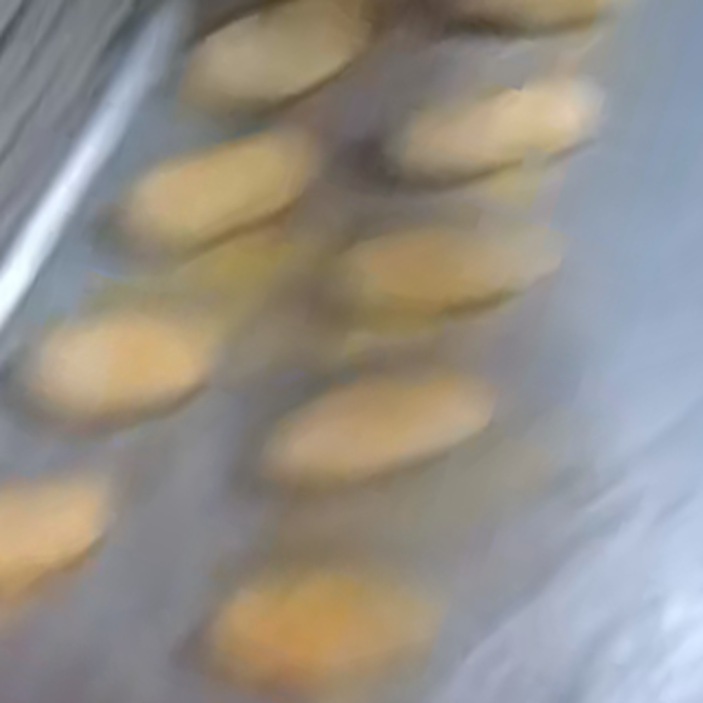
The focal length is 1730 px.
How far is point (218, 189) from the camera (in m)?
0.619
